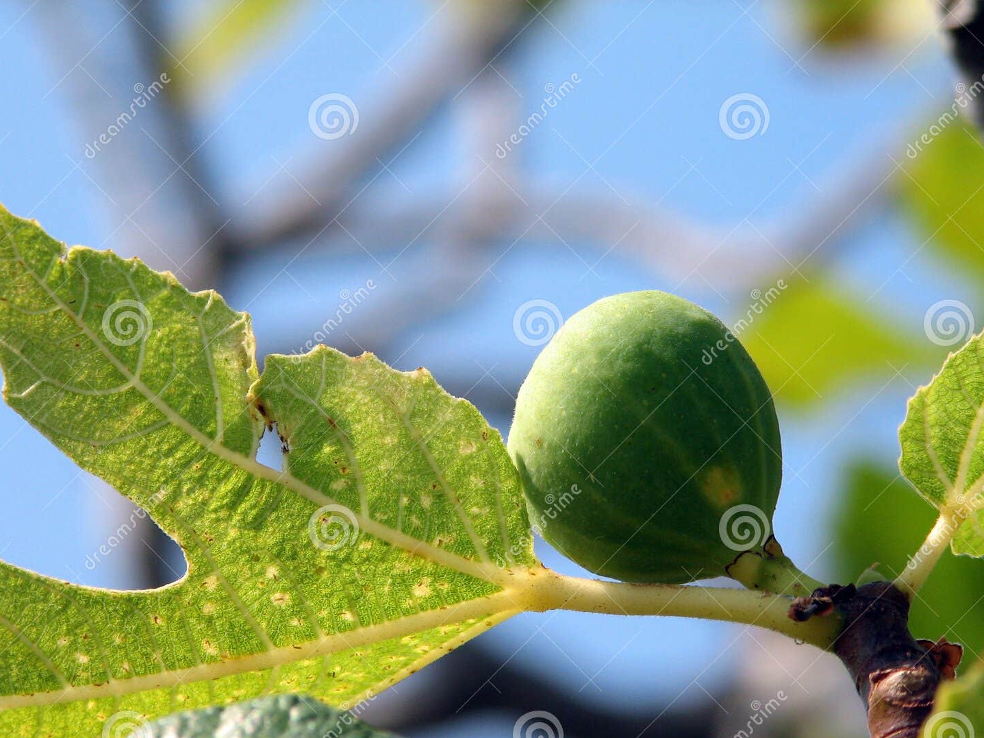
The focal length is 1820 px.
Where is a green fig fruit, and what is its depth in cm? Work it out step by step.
Location: (649, 441)
Opposite edges: (598, 301), (695, 579)
Size in the image = sqrt((695 - 598)**2 + (579 - 301)**2) = 294 px
Actual size ~ 3.8 cm
Distance from the camera = focal length * actual size / size in the image = 1820 * 3.8 / 294 = 23.5 cm
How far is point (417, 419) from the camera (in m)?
0.23
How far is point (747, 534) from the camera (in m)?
0.24
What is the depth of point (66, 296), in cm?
22.8
